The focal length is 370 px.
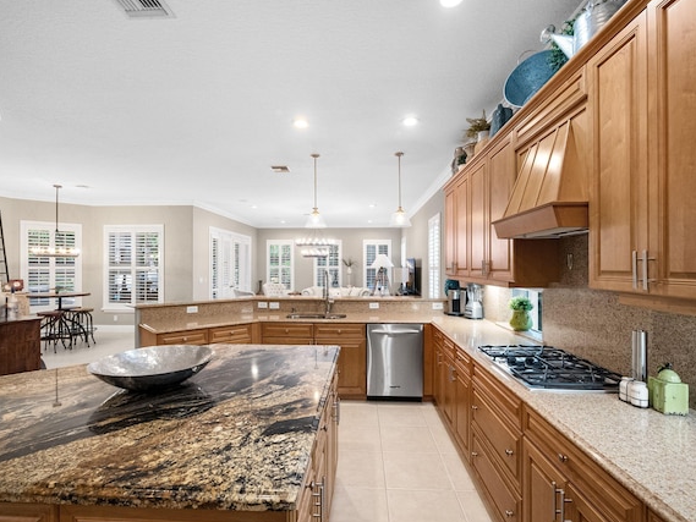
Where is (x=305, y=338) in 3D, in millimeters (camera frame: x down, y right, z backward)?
(876, -485, -4185)

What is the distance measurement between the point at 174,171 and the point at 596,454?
5767 mm

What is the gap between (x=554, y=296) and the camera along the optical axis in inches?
102

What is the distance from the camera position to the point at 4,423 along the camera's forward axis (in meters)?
1.26

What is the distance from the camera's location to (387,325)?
13.2ft

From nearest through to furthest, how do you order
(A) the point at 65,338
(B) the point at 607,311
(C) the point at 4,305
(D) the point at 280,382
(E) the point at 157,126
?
(D) the point at 280,382, (B) the point at 607,311, (E) the point at 157,126, (C) the point at 4,305, (A) the point at 65,338

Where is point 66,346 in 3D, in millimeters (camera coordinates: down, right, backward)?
(1613, -5280, -6942)

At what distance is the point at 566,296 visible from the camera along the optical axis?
8.03 feet

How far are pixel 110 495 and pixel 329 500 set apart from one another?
5.18 ft

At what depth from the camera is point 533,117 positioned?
205 cm

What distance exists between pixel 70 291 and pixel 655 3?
32.0ft

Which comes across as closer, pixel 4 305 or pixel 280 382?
pixel 280 382

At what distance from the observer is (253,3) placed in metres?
1.96

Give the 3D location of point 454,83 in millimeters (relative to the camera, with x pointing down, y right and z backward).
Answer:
(-1317, 792, -2773)

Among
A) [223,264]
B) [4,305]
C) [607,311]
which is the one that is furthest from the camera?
[223,264]

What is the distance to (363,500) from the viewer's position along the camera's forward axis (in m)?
2.38

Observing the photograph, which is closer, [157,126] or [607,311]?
[607,311]

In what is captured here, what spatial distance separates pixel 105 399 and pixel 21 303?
6023 mm

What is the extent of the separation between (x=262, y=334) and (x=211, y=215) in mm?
5462

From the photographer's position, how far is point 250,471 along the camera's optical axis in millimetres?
983

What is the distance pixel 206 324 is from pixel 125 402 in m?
2.70

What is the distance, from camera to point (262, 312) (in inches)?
189

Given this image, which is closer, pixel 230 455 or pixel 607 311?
pixel 230 455
